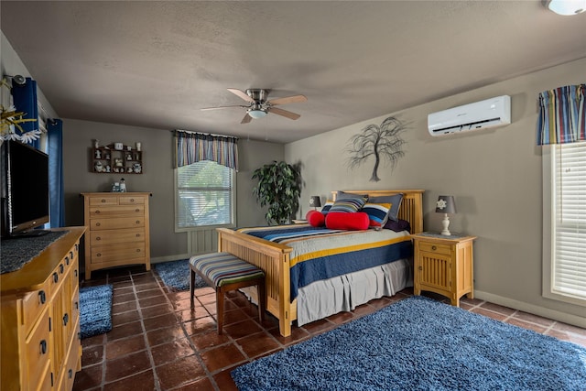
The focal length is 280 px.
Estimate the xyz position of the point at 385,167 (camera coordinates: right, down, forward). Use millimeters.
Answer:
(1386, -428, 4223)

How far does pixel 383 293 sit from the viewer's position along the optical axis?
10.4 ft

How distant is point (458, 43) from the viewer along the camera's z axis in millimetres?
2172

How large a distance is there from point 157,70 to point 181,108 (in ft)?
3.79

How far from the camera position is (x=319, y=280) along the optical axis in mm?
2645

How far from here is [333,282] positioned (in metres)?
2.74

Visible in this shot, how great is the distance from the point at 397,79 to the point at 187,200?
4.06 meters

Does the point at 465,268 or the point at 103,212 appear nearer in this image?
the point at 465,268

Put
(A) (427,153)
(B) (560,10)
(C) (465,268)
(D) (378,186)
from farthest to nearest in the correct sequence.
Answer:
(D) (378,186)
(A) (427,153)
(C) (465,268)
(B) (560,10)

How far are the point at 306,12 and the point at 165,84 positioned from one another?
1.81 metres

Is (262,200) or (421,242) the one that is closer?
(421,242)

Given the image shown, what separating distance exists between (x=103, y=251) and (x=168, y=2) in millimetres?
3694

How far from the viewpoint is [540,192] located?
106 inches

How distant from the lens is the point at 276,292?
97.7 inches

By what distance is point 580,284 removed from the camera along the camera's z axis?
2510mm

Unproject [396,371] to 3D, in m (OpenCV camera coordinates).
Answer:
(0.69, 1.17, 1.86)

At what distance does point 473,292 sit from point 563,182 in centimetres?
143

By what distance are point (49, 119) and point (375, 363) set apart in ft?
15.0

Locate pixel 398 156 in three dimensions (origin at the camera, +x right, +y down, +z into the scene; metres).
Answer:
(1.51, -0.56, 4.01)

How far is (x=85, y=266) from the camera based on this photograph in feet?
13.0

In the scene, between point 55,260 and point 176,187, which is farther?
point 176,187

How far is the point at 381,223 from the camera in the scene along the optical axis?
11.6 feet

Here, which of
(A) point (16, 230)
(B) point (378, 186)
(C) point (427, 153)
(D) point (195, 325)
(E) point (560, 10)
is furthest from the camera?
(B) point (378, 186)
